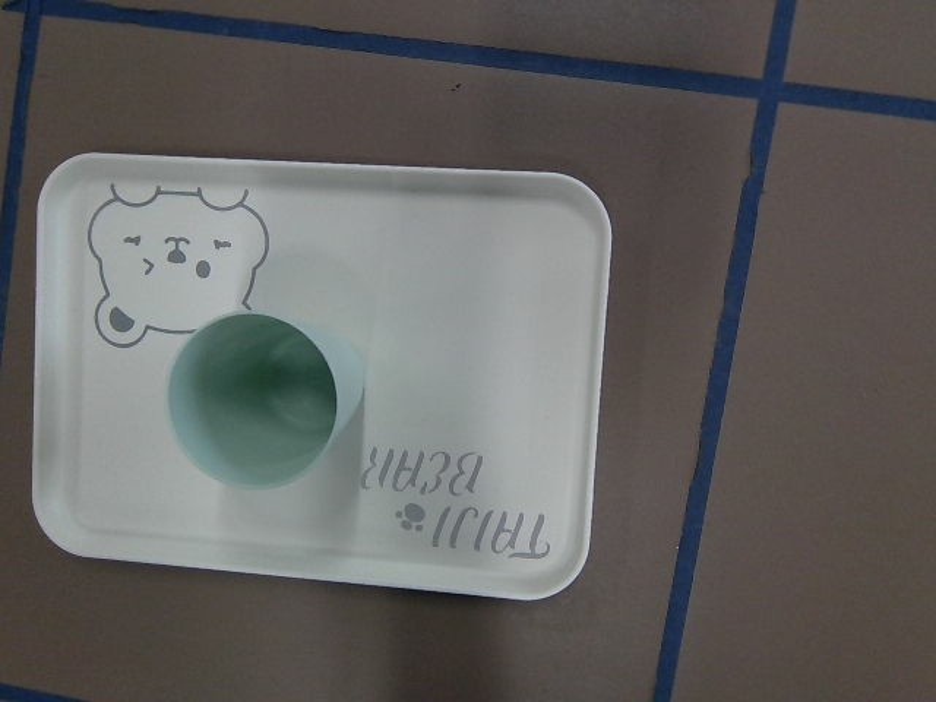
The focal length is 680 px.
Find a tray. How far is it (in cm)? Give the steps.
Location: (483, 293)
Endpoints: (36, 363), (600, 389)
Apparent span = √((600 − 36)² + (389 − 363)²) = 565 px
True span ≈ 31.0 cm
Depth = focal length × true span ÷ apparent span = 680 × 31.0 ÷ 565 = 37.3 cm
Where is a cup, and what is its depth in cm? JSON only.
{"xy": [262, 397], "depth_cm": 36.3}
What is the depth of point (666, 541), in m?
0.358
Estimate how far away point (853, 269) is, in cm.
34.4
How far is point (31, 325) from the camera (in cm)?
38.3
